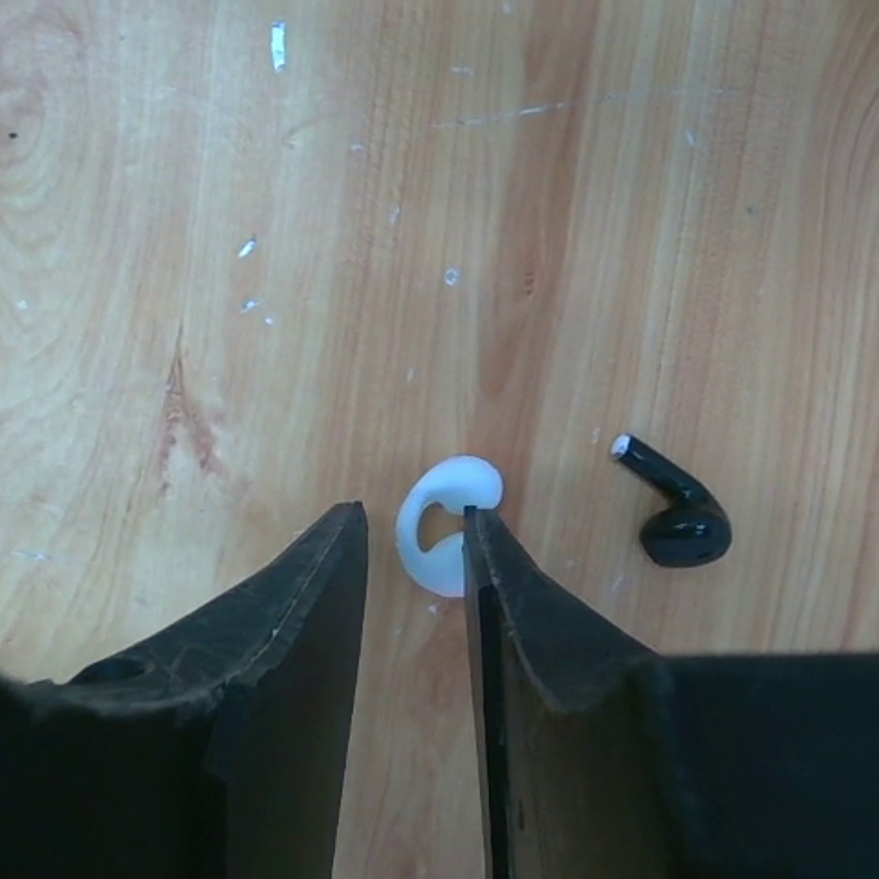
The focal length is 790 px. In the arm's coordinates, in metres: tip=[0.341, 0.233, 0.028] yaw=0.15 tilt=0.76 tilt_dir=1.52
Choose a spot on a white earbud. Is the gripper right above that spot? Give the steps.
White earbud: at (462, 484)
Where the gripper would land: (406, 514)
Gap right in the picture: about 0.011 m
Gap up in the picture: about 0.006 m
Picture right, in the arm's axes = (cos(yaw), sin(yaw)) = (cos(0.15), sin(0.15)) = (0.989, 0.149)
Picture up, in the arm's axes = (-sin(yaw), cos(yaw)) = (-0.149, 0.989)
Move = gap right * picture right + gap up * picture up = 0.011 * (0.989, 0.149) + 0.006 * (-0.149, 0.989) = (0.010, 0.008) m
Goal = tip + move = (0.341, 0.233) + (0.010, 0.008) = (0.351, 0.241) m
Distance to move = sqrt(0.010^2 + 0.008^2) = 0.013 m
Lined up (within 0.02 m)? 0.013 < 0.02, so yes
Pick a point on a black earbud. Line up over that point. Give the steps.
Black earbud: at (689, 535)
Where the gripper would land: (406, 514)
Gap right in the picture: about 0.057 m
Gap up in the picture: about -0.005 m
Picture right, in the arm's axes = (cos(yaw), sin(yaw)) = (cos(0.15), sin(0.15)) = (0.989, 0.149)
Picture up, in the arm's axes = (-sin(yaw), cos(yaw)) = (-0.149, 0.989)
Move = gap right * picture right + gap up * picture up = 0.057 * (0.989, 0.149) + (-0.005) * (-0.149, 0.989) = (0.057, 0.004) m
Goal = tip + move = (0.341, 0.233) + (0.057, 0.004) = (0.398, 0.237) m
Distance to move = sqrt(0.057^2 + 0.004^2) = 0.057 m
Lined up to begin with (within 0.02 m)? 0.057 >= 0.02, so no
